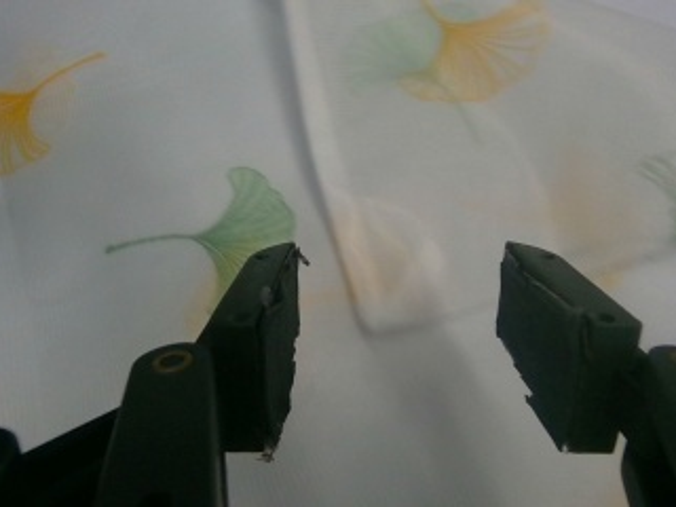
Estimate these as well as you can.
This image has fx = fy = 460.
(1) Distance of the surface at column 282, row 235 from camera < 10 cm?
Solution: No
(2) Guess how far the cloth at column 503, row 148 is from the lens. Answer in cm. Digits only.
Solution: 16.5
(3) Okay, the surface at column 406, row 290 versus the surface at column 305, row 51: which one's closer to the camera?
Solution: surface at column 406, row 290
